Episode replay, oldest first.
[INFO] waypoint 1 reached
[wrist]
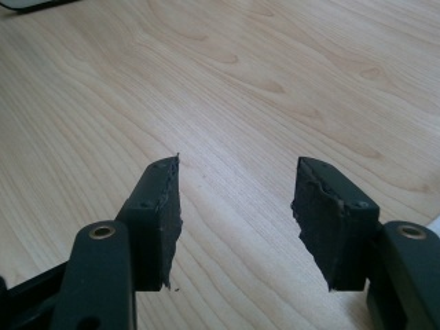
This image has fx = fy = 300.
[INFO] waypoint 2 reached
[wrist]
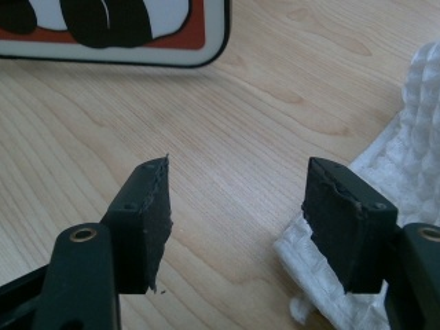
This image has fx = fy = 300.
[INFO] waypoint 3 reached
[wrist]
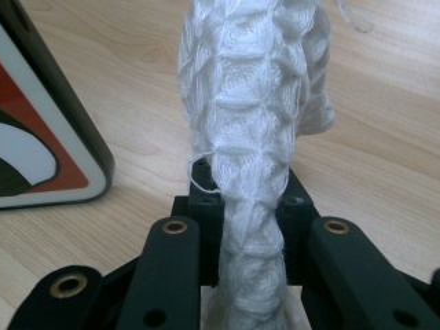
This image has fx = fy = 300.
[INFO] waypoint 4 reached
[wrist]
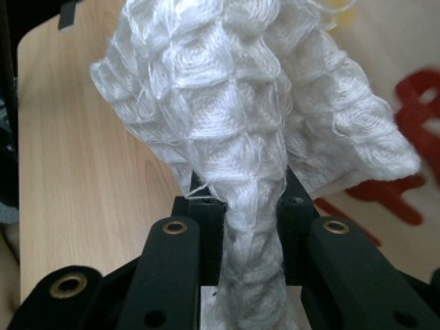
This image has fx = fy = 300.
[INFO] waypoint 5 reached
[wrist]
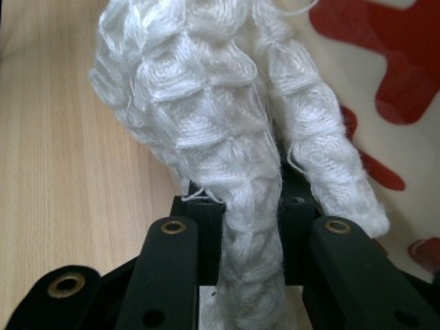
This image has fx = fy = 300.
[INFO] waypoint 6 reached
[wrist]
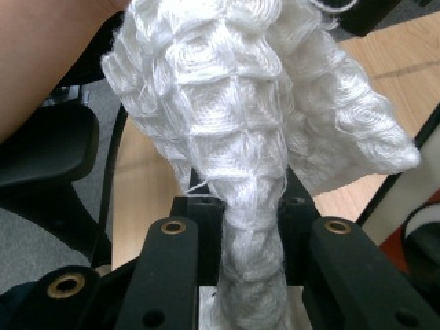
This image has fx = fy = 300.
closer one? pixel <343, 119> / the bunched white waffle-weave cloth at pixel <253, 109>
the bunched white waffle-weave cloth at pixel <253, 109>

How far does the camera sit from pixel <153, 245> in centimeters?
6.5 cm

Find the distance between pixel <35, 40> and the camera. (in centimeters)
22.4 cm

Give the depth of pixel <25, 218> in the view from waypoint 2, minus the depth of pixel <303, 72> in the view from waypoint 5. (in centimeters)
8.9 cm

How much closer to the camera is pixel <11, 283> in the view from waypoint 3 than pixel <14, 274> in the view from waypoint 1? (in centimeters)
2.5 cm

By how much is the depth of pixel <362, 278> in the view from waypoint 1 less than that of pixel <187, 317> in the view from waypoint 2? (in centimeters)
6.9 cm

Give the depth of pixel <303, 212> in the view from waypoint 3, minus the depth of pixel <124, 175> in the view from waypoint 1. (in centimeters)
-13.1 cm

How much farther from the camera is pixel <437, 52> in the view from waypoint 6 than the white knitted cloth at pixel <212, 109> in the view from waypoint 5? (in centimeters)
26.6 cm

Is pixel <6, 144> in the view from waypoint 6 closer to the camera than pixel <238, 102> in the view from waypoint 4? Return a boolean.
false

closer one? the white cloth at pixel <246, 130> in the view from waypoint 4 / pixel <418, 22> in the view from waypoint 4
the white cloth at pixel <246, 130> in the view from waypoint 4

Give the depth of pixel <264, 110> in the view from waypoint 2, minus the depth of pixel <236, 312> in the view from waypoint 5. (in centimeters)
10.5 cm

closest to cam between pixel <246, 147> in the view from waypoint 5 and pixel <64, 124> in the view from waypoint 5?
pixel <246, 147> in the view from waypoint 5

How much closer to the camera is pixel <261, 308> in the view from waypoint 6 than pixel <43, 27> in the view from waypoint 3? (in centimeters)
14.9 cm

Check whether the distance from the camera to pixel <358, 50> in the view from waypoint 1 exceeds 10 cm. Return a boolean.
true

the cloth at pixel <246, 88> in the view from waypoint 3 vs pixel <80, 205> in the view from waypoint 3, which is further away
pixel <80, 205> in the view from waypoint 3

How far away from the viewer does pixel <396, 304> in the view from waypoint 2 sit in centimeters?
6.5 cm

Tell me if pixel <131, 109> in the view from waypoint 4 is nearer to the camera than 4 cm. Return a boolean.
false

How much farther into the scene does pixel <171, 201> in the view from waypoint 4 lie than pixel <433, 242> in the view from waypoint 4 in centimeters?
5.5 cm

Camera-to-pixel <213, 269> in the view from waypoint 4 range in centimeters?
8.1 cm

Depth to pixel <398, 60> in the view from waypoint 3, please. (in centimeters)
18.2 cm

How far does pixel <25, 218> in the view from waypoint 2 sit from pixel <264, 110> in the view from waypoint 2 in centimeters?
15.6 cm

